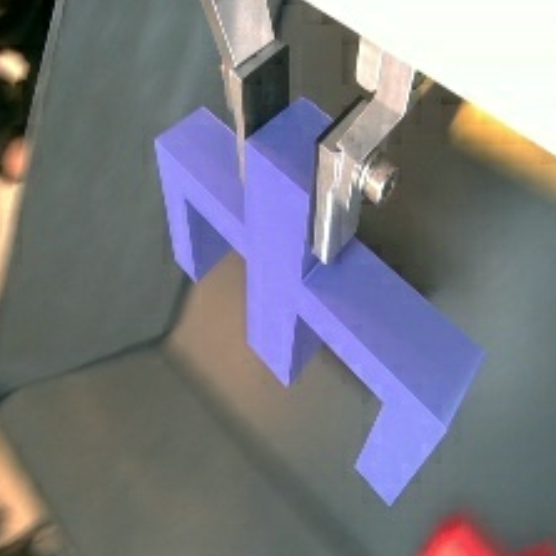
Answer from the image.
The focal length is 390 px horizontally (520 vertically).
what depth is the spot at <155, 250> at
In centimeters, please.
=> 49.8
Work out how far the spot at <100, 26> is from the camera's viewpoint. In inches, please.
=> 15.8
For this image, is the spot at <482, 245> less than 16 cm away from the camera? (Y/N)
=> N
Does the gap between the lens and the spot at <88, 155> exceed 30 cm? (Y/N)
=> Y
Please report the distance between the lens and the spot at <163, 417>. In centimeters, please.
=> 50.0
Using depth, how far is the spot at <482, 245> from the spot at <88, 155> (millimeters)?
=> 426
